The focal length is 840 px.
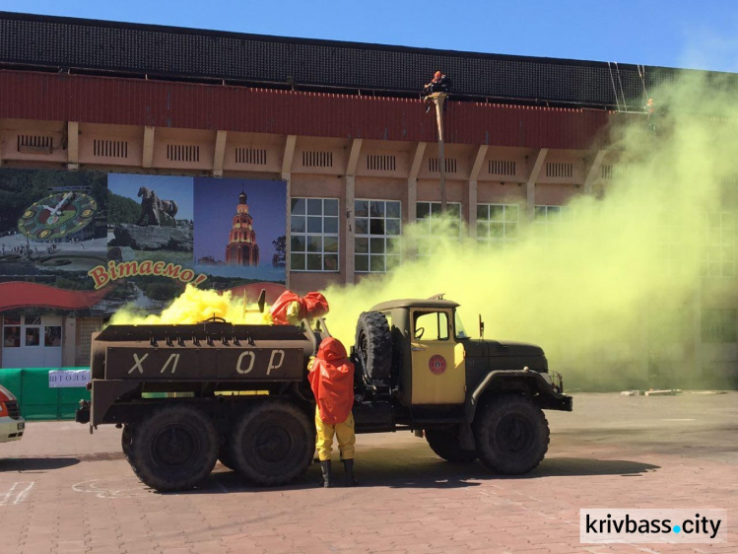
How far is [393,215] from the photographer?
3278 centimetres

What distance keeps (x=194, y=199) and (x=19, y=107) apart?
6.49 m

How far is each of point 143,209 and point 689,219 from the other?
18.2m

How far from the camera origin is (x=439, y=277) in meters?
18.7

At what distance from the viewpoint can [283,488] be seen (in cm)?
1134

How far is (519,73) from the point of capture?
118 ft

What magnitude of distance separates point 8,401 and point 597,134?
25.7 m

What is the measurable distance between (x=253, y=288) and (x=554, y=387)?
63.0ft

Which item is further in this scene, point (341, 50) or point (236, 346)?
point (341, 50)

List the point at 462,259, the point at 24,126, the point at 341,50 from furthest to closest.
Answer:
1. the point at 341,50
2. the point at 24,126
3. the point at 462,259

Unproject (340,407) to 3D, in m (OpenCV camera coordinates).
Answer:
(-0.38, 1.74, 11.20)

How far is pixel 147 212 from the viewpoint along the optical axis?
29777mm

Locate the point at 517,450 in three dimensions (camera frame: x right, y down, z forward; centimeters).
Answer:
(218, 255, 1230)

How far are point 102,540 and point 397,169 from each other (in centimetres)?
2553

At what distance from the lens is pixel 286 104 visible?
99.4 feet

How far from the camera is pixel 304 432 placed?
460 inches

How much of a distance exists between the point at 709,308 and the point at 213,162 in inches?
856

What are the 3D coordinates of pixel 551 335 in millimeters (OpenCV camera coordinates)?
(4848, 1559, 22331)

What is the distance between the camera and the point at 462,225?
3288cm

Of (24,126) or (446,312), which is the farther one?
(24,126)

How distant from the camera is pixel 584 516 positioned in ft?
29.5

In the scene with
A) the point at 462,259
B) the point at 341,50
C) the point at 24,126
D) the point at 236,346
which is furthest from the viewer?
the point at 341,50

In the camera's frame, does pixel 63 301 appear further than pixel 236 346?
Yes
